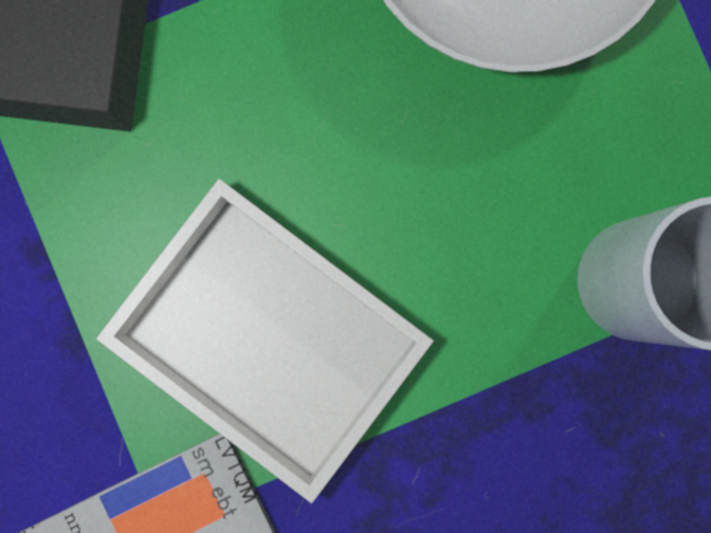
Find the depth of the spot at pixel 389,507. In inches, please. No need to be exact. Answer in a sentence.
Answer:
I'd say 20 inches.
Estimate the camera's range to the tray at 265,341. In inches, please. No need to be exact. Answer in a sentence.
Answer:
It's 20 inches away.
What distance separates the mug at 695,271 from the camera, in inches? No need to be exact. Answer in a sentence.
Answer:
The depth is 21 inches.
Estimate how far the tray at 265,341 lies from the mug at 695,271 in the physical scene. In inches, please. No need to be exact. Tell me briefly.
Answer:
Around 10 inches.
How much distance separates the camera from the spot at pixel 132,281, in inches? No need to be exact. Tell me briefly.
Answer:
About 21 inches.
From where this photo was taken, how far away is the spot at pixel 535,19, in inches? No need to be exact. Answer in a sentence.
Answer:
The spot at pixel 535,19 sits about 21 inches away.
